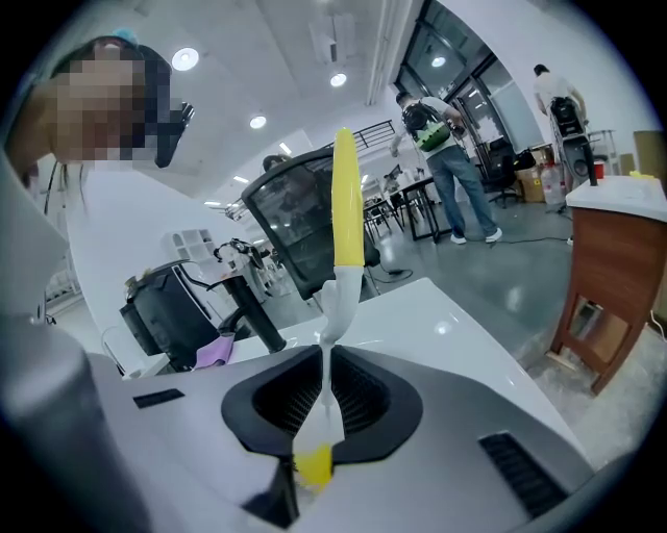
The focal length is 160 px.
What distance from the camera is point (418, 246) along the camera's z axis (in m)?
1.83

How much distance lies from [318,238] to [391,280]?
0.90 meters

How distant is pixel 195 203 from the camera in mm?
2677

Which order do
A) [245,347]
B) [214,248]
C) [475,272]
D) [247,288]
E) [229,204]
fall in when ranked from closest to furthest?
[247,288] < [245,347] < [475,272] < [214,248] < [229,204]

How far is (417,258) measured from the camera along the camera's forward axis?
5.059 feet

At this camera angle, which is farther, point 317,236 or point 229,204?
point 229,204

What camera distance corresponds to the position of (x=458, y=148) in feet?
2.83

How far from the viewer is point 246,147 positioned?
14.313ft

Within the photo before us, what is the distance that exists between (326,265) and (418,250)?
56.08 inches

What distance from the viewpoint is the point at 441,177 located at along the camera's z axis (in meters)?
1.18

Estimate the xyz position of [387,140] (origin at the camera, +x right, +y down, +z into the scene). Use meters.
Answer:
(2.029, -4.661, 4.612)

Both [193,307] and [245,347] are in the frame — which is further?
[193,307]

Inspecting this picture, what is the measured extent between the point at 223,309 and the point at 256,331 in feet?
4.56

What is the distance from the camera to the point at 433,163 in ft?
3.77

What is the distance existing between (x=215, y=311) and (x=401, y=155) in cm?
699.0

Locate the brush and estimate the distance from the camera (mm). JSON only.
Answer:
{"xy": [346, 212], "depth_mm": 70}

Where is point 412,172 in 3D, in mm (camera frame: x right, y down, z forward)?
(2927, -3477, 4821)

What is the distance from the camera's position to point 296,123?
4367 mm
